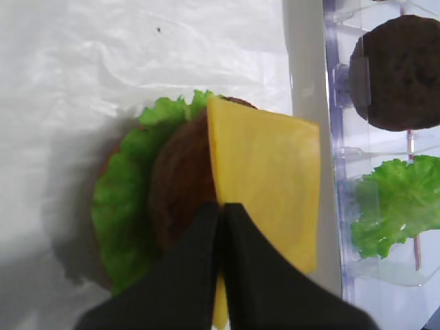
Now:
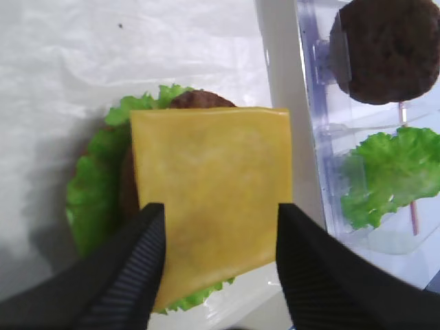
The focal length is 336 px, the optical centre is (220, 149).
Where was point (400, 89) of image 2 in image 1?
[419, 117]
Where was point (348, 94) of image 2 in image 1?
[366, 118]
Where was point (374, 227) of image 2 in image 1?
[382, 256]
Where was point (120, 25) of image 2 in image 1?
[158, 29]
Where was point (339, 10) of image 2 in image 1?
[363, 36]
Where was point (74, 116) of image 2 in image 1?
[106, 114]
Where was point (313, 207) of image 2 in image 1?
[327, 230]
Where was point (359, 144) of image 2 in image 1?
[373, 169]
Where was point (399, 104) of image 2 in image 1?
[408, 134]
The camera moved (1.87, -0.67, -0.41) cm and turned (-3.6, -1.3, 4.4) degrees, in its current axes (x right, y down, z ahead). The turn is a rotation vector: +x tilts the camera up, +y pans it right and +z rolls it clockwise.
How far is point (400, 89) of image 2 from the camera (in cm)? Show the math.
Same point in image 1: (419, 117)
Lens distortion: small
With the camera's turn undone = (419, 117) rotated by (3.6, 1.3, -4.4) degrees = (427, 79)
Disparity in x = 427 − 400 = 27 px
Pixels from centre = 427 − 220 = 207 px
Depth = (focal length × move right − pixels from centre × move ahead) ÷ disparity = (336 × 1.87 − 207 × (-0.41)) ÷ 27 = (628.32 − (-84.87)) ÷ 27 = 713.19 ÷ 27 = 26.4 cm
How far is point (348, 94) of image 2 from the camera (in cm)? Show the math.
Same point in image 1: (366, 118)
Lens distortion: small
With the camera's turn undone = (366, 118) rotated by (3.6, 1.3, -4.4) degrees = (373, 84)
Disparity in x = 373 − 348 = 25 px
Pixels from centre = 373 − 220 = 153 px
Depth = (focal length × move right − pixels from centre × move ahead) ÷ disparity = (336 × 1.87 − 153 × (-0.41)) ÷ 25 = (628.32 − (-62.73)) ÷ 25 = 691.05 ÷ 25 = 27.6 cm
